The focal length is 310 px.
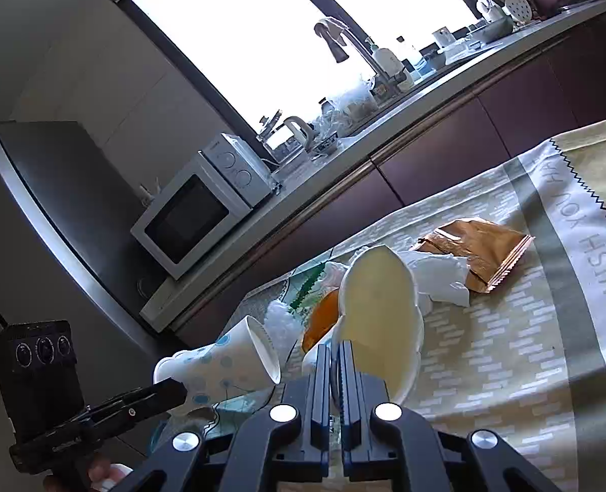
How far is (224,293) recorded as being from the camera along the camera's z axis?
0.801 metres

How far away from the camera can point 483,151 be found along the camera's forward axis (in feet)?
2.260

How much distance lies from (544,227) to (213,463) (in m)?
0.279

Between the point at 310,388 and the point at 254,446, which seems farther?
the point at 310,388

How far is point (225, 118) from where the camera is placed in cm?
124.0

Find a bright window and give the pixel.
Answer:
[298,28]

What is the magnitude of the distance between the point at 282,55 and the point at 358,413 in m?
1.473

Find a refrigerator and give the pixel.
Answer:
(26,230)

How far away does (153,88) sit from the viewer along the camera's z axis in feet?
3.728

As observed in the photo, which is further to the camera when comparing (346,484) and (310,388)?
(346,484)

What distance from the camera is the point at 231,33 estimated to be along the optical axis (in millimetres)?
1181

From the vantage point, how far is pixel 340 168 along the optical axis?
0.708 metres

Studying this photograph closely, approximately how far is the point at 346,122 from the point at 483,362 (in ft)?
3.684

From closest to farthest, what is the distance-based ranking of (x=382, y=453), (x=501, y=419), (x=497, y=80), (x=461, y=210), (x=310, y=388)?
1. (x=382, y=453)
2. (x=310, y=388)
3. (x=501, y=419)
4. (x=461, y=210)
5. (x=497, y=80)

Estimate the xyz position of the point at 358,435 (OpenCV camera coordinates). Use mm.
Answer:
(14, 50, 71)

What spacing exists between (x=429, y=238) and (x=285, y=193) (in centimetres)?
57.5

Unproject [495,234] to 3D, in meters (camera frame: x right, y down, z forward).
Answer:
(0.159, -0.013, 0.223)

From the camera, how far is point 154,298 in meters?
0.901

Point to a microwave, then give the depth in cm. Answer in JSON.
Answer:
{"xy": [197, 210], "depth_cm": 93.5}

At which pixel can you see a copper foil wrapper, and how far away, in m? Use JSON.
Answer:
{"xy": [475, 250], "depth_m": 0.225}

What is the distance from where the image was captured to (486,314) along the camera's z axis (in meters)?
0.191
